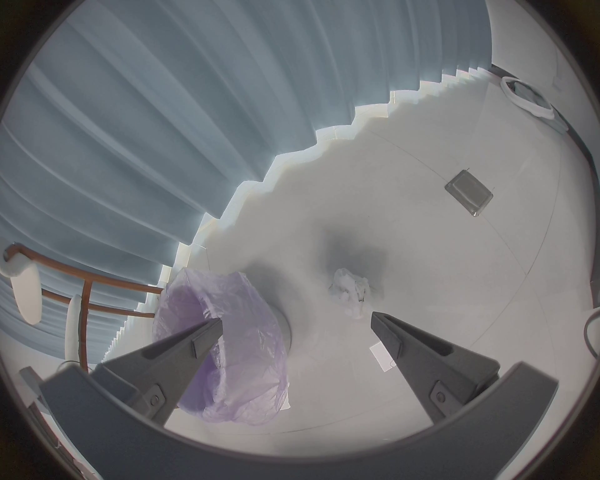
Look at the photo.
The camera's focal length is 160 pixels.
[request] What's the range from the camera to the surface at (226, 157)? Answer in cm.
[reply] 49.0 cm
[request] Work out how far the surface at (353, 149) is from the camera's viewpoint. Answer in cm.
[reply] 50.4 cm
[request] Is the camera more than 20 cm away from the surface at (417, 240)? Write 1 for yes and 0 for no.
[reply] 1
